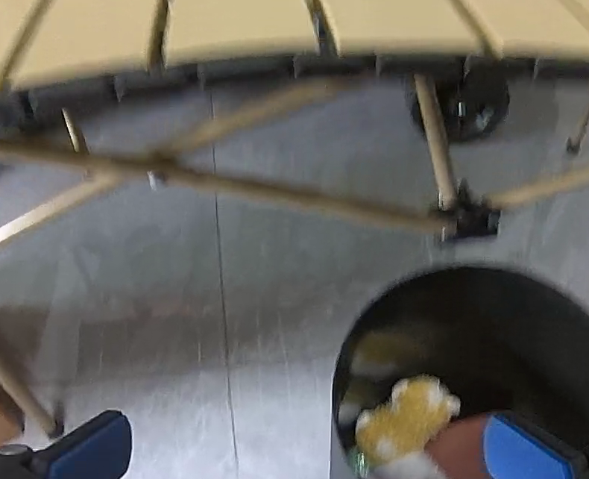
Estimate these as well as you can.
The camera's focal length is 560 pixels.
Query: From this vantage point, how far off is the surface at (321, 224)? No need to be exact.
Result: ~0.80 meters
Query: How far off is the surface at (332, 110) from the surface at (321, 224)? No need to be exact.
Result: ~0.27 meters
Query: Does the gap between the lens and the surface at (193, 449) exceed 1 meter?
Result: nope
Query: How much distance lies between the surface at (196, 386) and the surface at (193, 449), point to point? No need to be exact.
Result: ~0.08 meters
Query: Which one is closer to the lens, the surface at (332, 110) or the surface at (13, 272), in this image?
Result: the surface at (13, 272)
